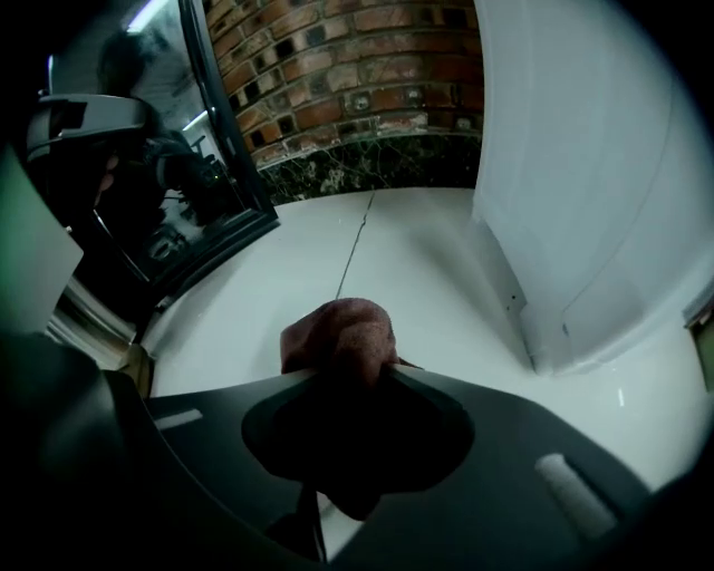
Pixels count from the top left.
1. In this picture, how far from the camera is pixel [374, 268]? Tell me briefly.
21.6 centimetres, roughly.
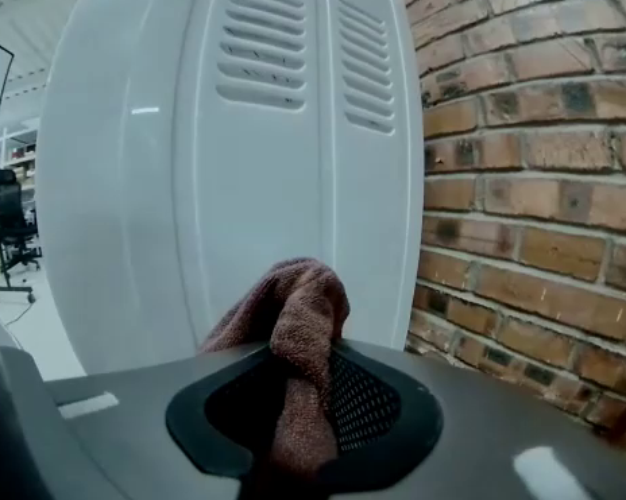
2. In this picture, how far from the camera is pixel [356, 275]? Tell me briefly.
15.4 centimetres, roughly.
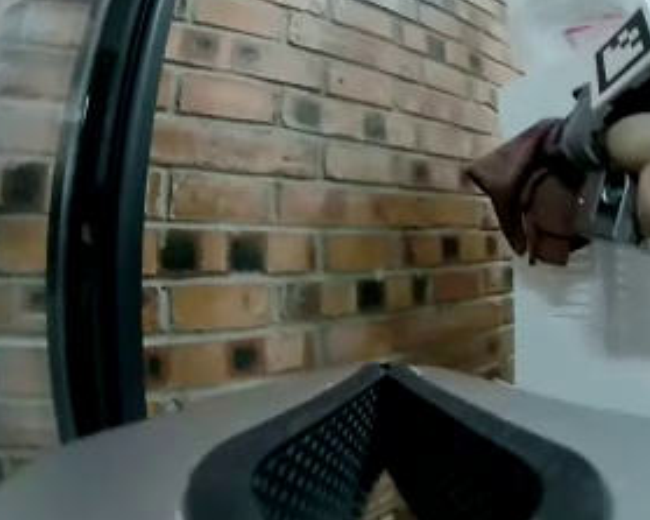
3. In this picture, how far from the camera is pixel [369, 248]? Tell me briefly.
48.4 centimetres, roughly.
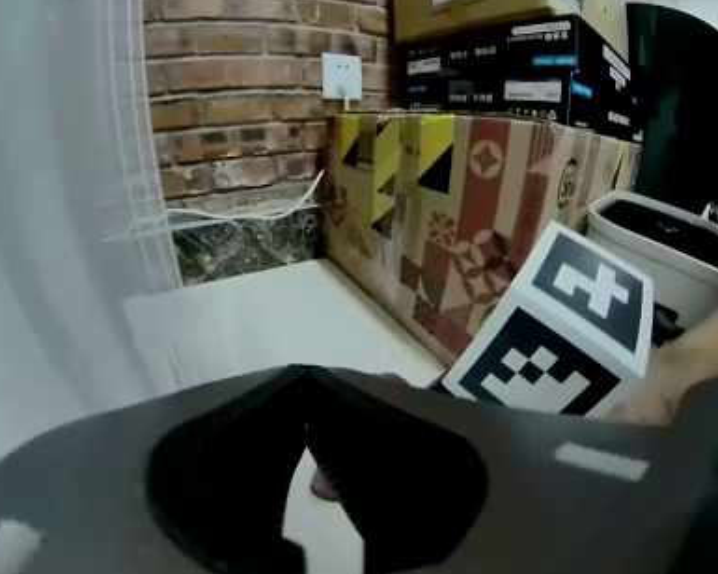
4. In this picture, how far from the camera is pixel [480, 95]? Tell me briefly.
39.7 centimetres, roughly.
